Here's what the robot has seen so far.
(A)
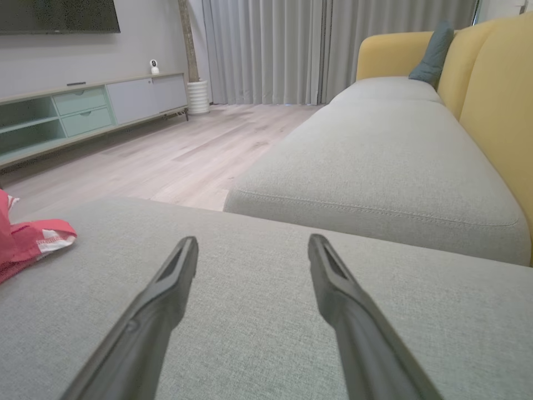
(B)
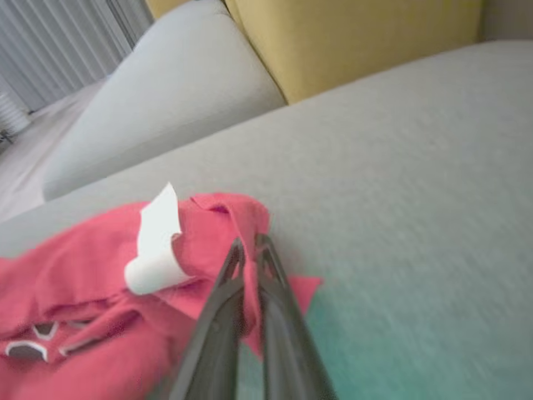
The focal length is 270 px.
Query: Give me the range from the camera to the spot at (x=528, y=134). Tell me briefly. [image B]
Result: I'd estimate 20.1 cm.
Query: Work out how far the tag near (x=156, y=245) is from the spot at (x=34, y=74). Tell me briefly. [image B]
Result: I'd say 430.3 cm.
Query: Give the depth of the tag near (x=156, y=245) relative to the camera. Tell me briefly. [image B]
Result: That's 10.9 cm.
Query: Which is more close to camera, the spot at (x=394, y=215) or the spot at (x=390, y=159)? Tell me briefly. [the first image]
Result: The spot at (x=394, y=215) is closest.
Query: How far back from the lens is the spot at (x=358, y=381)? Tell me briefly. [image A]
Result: The spot at (x=358, y=381) sits about 6.3 cm away.
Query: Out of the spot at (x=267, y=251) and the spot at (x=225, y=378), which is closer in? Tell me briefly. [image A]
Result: The spot at (x=225, y=378), by the look of it.
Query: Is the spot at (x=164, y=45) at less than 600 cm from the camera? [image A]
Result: Yep
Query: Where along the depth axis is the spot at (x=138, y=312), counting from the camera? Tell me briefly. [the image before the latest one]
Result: It's about 6.8 cm away.
